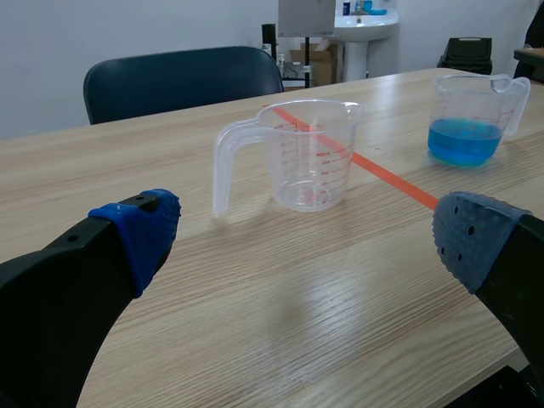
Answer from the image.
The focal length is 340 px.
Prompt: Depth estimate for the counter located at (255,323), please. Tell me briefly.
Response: That's 22.2 centimetres.

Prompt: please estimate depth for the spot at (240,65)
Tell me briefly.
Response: I'd estimate 79.7 centimetres.

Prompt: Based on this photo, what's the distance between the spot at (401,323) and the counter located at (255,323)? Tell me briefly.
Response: approx 9.6 centimetres

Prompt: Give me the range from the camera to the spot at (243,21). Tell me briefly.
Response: The spot at (243,21) sits about 189.0 centimetres away.

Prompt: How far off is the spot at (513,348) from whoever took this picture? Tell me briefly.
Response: I'd say 20.0 centimetres.

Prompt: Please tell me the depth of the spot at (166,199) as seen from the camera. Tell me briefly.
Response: 10.6 centimetres from the camera.

